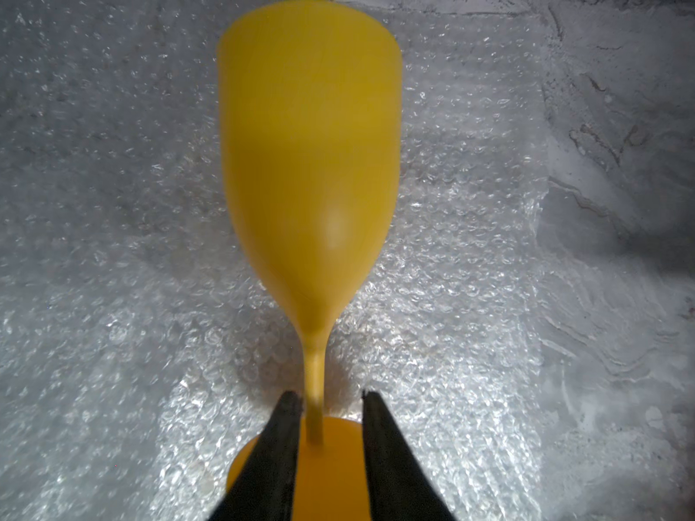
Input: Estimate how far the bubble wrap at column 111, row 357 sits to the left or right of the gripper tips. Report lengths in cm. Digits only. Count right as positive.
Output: -12
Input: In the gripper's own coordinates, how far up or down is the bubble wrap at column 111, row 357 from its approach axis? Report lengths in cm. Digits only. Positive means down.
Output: 3
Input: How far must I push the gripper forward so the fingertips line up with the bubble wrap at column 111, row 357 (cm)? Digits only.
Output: 5
